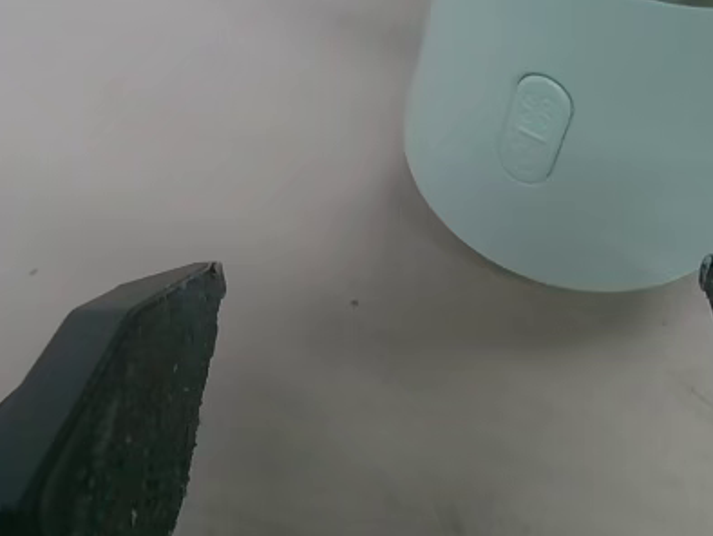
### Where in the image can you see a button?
x=536, y=125

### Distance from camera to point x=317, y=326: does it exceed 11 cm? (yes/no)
yes

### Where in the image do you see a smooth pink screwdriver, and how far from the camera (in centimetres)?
smooth pink screwdriver not found

